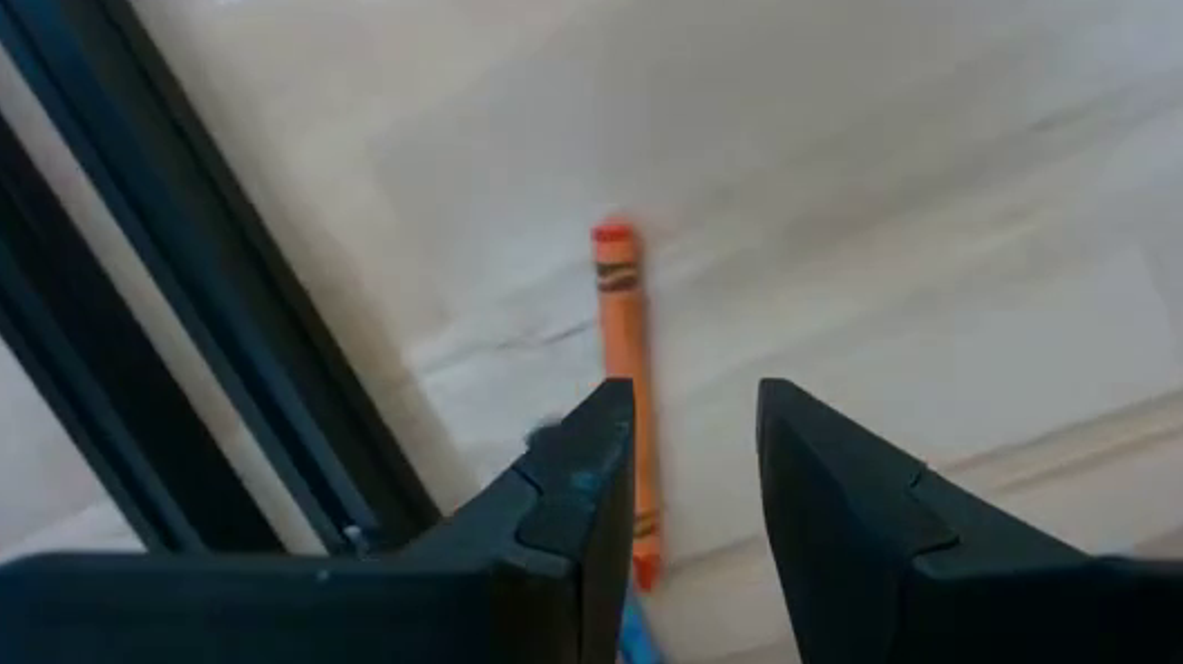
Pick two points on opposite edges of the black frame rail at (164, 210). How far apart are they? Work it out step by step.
Real size ≈ 2.7 cm
Endpoints: (127, 234), (226, 170)
Apparent size = √((226 - 127)² + (234 - 170)²) = 118 px
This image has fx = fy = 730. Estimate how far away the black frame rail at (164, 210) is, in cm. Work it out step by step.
Depth = focal length × real size / apparent size = 730 × 2.7 / 118 = 16.7 cm
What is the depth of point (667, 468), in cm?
17.6
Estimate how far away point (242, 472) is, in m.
0.20
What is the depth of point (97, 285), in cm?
19.2
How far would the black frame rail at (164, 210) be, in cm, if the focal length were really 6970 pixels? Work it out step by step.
Depth = focal length × real size / apparent size = 6970 × 2.7 / 118 = 159.5 cm
